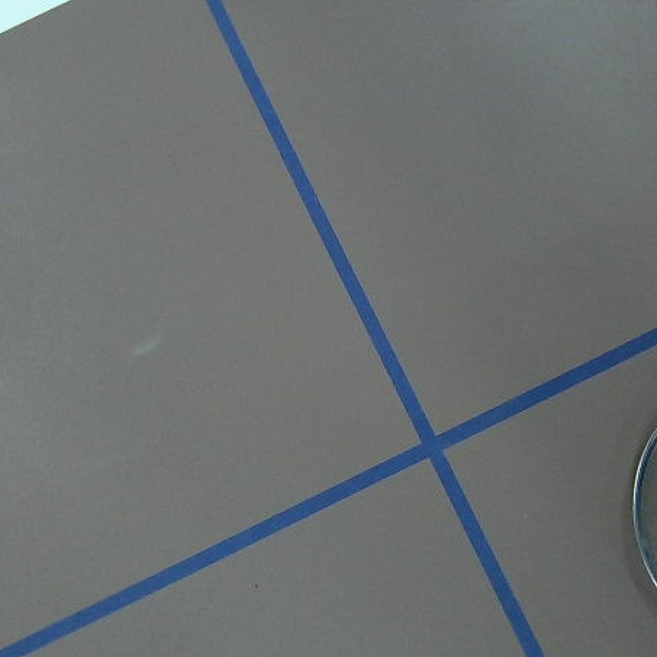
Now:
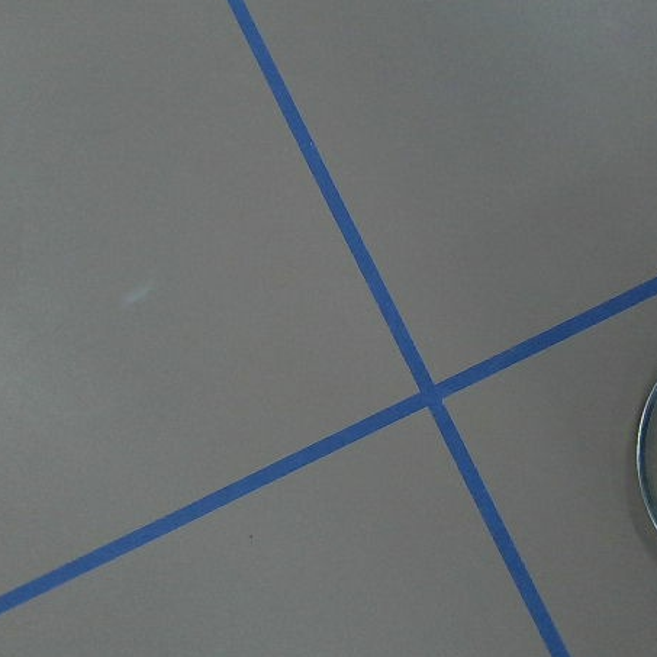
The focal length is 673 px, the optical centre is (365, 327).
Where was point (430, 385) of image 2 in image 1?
[431, 435]
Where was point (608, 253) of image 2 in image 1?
[605, 306]
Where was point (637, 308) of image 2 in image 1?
[633, 361]
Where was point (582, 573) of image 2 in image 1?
[580, 622]
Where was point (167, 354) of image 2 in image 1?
[174, 406]
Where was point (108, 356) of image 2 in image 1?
[116, 407]
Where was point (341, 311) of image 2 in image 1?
[344, 363]
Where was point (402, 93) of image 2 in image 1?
[404, 149]
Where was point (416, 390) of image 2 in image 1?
[418, 441]
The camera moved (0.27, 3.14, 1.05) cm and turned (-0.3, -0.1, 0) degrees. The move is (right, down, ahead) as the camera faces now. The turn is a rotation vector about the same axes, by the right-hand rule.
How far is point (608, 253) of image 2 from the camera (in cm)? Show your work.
Match in image 1: (605, 306)
Lens distortion: small
Without the rotation = (605, 306) rotated by (0.3, 0.1, 0) degrees = (606, 302)
Disparity in y = 302 - 253 = 49 px
Pixels from centre = 302 - 327 = -25 px
Depth = (focal length * move down - pixels from centre * move ahead) / disparity = (673 * 3.14 - (-25) * 1.05) / 49 = (2113.22 - (-26.25)) / 49 = 2139.47 / 49 = 43.7 cm
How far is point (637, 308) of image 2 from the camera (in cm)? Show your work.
Match in image 1: (633, 361)
Lens distortion: small
Without the rotation = (633, 361) rotated by (0.3, 0.1, 0) degrees = (634, 357)
Disparity in y = 357 - 308 = 49 px
Pixels from centre = 357 - 327 = 30 px
Depth = (focal length * move down - pixels from centre * move ahead) / disparity = (673 * 3.14 - 30 * 1.05) / 49 = (2113.22 - 31.5) / 49 = 2081.72 / 49 = 42.5 cm
